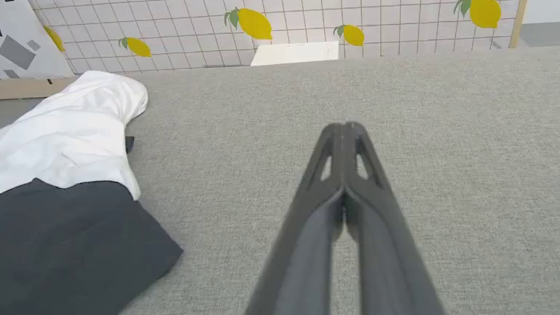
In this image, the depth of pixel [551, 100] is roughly 30 centimeters.
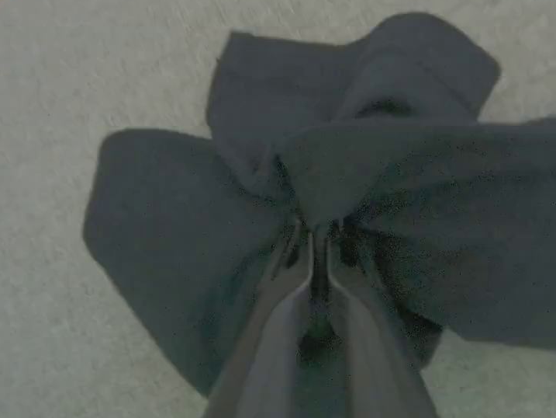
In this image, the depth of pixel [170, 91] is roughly 16 centimeters.
